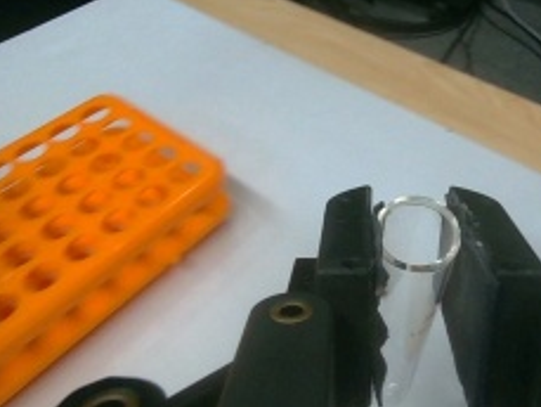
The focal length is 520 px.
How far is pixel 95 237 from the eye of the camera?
0.937ft

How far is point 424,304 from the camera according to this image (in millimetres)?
85

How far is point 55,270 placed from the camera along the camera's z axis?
279 mm

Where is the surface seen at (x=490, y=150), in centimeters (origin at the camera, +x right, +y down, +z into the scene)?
(16.0, -3.9, 35.4)

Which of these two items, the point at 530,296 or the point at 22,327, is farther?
the point at 22,327

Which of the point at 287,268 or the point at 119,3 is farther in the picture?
the point at 119,3

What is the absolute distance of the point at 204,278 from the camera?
12.49 inches

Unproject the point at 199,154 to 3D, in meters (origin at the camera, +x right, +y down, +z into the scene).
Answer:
(-0.040, -0.029, 0.316)

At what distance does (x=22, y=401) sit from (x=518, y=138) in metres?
0.371

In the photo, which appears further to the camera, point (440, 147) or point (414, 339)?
point (440, 147)

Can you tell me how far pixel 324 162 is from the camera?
36.8cm

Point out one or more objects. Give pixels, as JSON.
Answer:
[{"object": "glass tube", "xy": [409, 278]}]

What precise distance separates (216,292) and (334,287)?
240 millimetres

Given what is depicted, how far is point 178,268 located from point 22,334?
91 mm

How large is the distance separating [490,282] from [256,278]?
0.810 feet

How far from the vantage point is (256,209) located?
1.141 feet

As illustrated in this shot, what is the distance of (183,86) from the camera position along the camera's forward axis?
452 mm

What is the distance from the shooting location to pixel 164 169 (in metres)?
0.313
